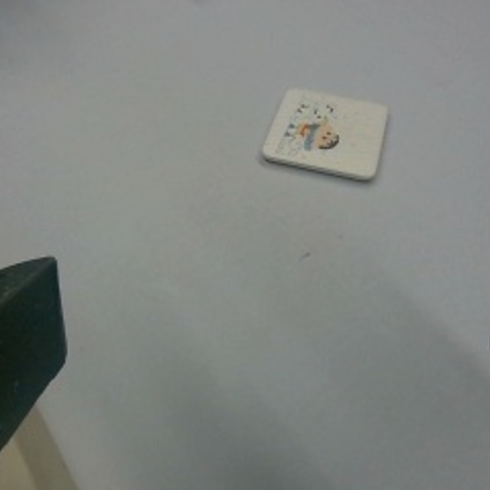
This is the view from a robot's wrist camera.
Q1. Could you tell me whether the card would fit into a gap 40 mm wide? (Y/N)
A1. N.

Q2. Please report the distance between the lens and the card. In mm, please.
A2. The card sits 232 mm from the camera.

